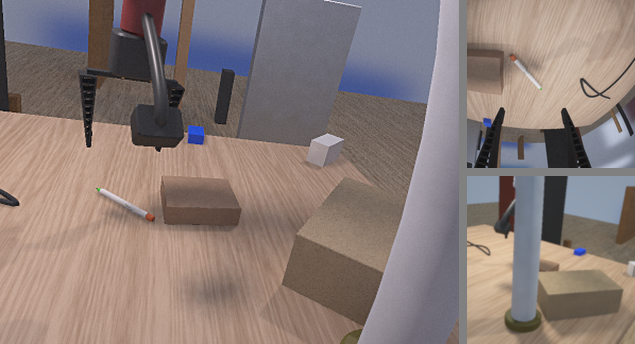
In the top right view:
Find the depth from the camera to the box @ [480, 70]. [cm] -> approx. 12.2 cm
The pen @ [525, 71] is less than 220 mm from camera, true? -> yes
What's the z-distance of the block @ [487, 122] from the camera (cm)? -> approx. 27.9 cm
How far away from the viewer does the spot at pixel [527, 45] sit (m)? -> approx. 0.144 m
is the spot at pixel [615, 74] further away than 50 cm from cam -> no
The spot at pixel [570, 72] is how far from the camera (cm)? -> approx. 20.7 cm
